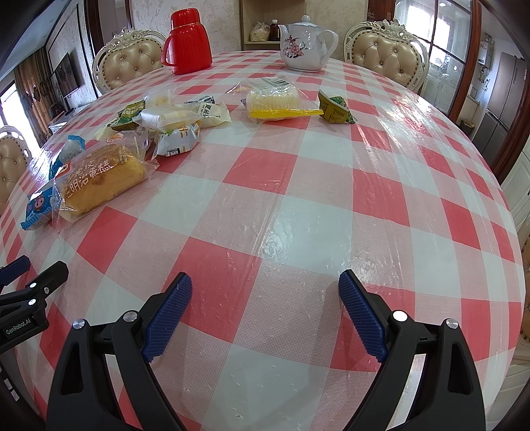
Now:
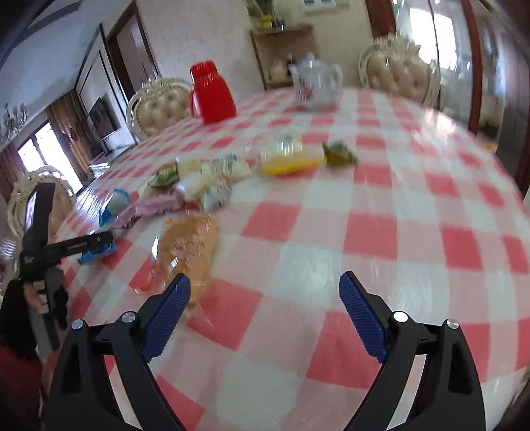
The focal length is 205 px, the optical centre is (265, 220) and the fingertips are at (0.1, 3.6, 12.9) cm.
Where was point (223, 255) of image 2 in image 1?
[201, 206]
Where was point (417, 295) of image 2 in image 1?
[431, 266]
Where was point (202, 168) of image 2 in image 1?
[174, 105]
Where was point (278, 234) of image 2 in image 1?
[271, 184]
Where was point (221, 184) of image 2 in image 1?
[191, 129]
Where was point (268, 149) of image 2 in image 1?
[257, 90]
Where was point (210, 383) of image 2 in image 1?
[201, 370]
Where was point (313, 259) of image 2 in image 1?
[315, 215]
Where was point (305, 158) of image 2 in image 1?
[299, 106]
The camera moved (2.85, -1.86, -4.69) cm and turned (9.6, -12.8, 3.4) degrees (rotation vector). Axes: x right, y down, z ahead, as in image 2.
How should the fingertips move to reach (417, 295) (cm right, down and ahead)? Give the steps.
Same point in image 1: (431, 266)
Lens distortion: too large to triangulate
Depth by eye: about 12.6 cm
Right of the camera: about 12.6 cm
Down from the camera: about 6.2 cm
Offset = (right, down, depth) - fingertips = (12.6, 6.2, 12.6) - (0.1, 3.6, 12.9) = (12.5, 2.6, -0.3) cm
Between the fingers? no
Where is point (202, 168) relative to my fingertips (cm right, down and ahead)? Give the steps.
Same point in image 1: (174, 105)
Lens distortion: too large to triangulate
Depth by eye: about 31.6 cm
Right of the camera: about -10.4 cm
Down from the camera: about -8.5 cm
Offset = (right, down, depth) - fingertips = (-10.4, -8.5, 31.6) - (0.1, 3.6, 12.9) = (-10.5, -12.1, 18.7) cm
Between the fingers? no
